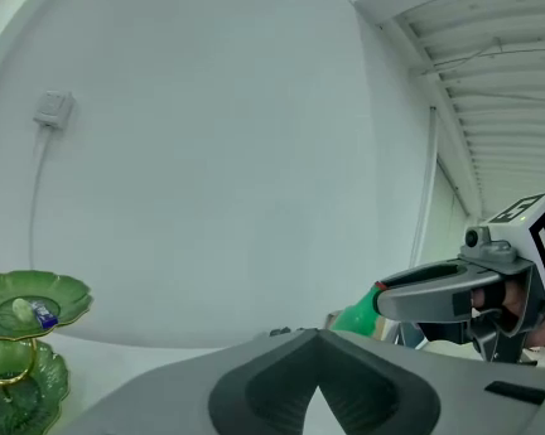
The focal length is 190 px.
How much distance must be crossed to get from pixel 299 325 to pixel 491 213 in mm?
5287

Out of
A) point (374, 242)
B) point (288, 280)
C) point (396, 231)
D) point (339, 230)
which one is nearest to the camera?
point (288, 280)

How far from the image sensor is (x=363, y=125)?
0.810 metres

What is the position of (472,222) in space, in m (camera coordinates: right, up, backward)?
(4.330, 0.000, -2.776)

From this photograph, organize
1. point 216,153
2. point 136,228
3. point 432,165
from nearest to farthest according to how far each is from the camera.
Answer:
point 136,228, point 216,153, point 432,165

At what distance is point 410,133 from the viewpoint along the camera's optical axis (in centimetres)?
104.8

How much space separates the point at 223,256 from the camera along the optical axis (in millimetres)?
574

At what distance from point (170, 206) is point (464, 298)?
59.0 centimetres

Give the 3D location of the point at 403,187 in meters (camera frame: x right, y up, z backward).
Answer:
(0.819, 0.213, -1.031)

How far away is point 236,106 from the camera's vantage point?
0.553 m

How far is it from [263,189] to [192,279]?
1.127 ft

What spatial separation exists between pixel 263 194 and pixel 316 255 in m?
0.324

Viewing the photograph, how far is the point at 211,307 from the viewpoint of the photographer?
22.04 inches

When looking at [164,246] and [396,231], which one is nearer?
[164,246]

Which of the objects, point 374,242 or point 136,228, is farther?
point 374,242

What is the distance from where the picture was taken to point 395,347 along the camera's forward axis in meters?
0.059

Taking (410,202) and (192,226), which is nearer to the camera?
(192,226)

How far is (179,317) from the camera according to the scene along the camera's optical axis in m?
0.517

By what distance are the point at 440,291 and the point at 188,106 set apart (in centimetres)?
64.6

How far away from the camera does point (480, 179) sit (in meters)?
1.981

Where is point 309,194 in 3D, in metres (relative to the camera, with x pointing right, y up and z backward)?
(0.136, 0.086, -0.698)

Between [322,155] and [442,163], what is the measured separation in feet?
7.362

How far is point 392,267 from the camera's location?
1.059 meters
